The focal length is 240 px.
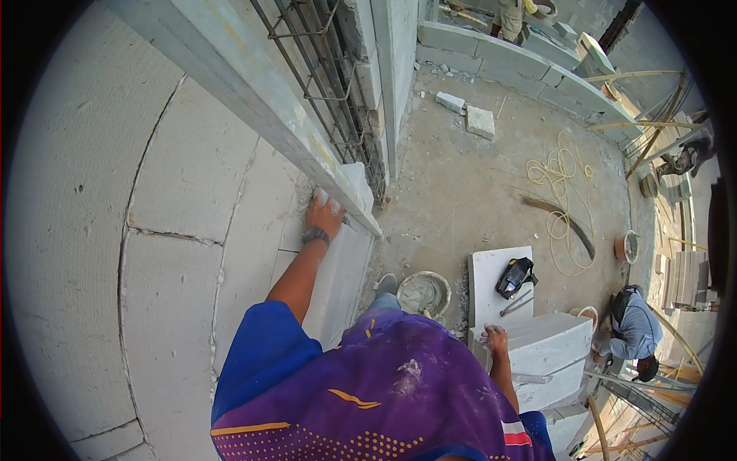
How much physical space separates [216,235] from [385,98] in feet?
2.148

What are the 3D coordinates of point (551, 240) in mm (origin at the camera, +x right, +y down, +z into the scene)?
(1269, 38, 1276)

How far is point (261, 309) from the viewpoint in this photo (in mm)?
358

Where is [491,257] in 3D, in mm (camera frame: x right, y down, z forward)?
(661, 117, 1146)

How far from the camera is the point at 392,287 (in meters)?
1.330

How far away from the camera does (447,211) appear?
1.388 metres

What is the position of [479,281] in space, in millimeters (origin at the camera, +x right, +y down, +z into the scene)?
(584, 242, 1131)

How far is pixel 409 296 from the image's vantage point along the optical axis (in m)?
1.250

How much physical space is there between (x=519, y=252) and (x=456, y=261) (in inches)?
15.68

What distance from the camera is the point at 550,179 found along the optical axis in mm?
1311

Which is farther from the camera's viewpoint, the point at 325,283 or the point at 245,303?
the point at 325,283

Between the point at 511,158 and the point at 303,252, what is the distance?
1.575m

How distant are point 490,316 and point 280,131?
1305mm

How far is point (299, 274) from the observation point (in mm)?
467

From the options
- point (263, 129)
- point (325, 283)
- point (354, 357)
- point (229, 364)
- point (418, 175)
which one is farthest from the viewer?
point (418, 175)

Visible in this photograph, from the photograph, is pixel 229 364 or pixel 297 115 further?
pixel 229 364

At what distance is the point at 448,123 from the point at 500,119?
0.447 metres

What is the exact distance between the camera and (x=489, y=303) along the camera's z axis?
3.663 feet

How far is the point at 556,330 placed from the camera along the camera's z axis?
0.802 m

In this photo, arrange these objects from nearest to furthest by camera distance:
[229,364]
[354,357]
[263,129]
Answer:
[263,129] < [229,364] < [354,357]

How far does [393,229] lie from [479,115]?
1012 mm

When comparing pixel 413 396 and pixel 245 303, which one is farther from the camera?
pixel 245 303

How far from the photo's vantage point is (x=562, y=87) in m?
1.189
